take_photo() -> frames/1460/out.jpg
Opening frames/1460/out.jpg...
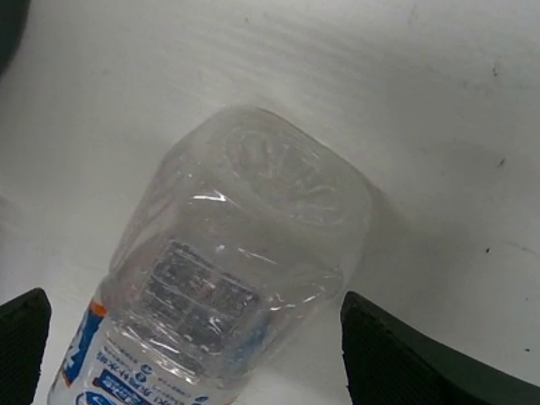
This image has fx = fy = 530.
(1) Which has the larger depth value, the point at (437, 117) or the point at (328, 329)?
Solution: point at (328, 329)
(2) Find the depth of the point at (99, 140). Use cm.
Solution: 21.5
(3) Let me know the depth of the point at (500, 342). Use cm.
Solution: 20.2
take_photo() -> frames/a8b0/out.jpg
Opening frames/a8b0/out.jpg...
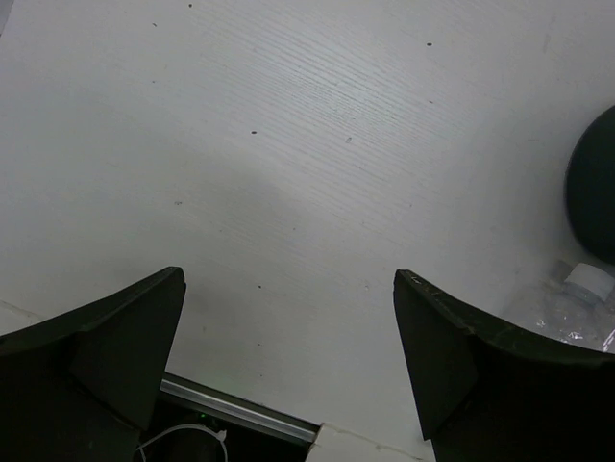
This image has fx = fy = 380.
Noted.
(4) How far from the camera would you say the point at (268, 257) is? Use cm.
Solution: 31.0
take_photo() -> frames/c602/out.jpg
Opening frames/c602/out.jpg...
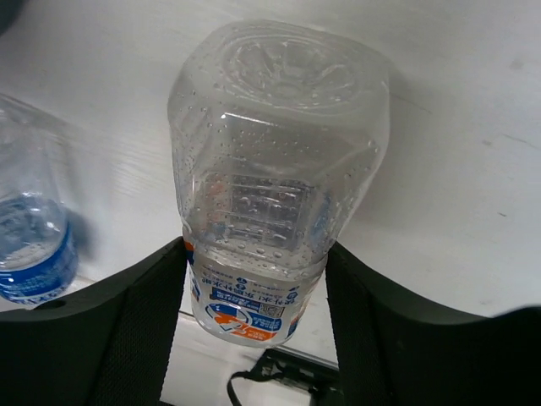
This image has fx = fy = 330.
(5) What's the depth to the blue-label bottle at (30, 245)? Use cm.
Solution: 22.3
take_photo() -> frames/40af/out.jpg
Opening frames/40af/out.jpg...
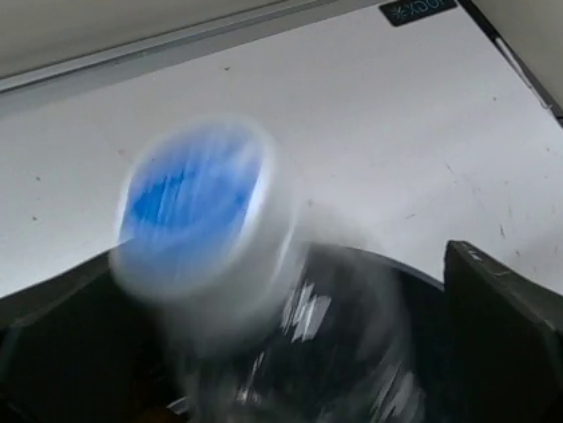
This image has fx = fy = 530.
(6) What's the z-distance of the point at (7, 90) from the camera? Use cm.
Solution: 45.0
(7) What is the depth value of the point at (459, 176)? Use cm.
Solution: 51.3
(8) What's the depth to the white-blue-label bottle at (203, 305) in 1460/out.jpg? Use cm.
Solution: 16.7
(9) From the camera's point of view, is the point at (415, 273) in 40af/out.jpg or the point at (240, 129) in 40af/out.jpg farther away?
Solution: point at (240, 129) in 40af/out.jpg
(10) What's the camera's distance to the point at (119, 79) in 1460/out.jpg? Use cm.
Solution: 20.1
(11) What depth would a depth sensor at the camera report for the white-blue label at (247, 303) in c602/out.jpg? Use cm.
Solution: 13.8
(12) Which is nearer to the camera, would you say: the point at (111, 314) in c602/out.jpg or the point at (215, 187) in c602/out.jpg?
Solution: point at (111, 314) in c602/out.jpg
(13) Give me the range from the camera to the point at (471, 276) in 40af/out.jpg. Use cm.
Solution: 11.9
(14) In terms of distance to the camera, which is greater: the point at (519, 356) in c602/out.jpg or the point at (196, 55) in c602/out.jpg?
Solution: point at (196, 55) in c602/out.jpg
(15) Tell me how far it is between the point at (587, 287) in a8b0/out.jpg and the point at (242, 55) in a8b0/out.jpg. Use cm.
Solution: 33.2
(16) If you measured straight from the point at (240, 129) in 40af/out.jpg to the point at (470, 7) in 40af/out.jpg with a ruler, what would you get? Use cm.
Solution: 41.1
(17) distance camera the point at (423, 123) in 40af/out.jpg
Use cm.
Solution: 53.0
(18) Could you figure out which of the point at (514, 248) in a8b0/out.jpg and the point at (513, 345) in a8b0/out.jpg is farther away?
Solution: point at (514, 248) in a8b0/out.jpg
